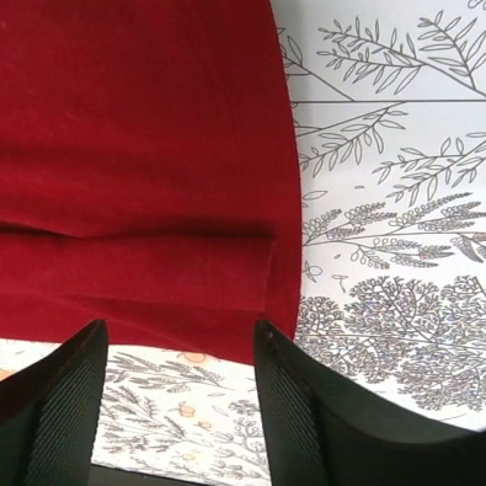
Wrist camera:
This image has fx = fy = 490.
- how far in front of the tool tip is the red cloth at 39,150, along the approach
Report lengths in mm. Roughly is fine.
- 76 mm.
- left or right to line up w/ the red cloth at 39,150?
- Left, no doubt.
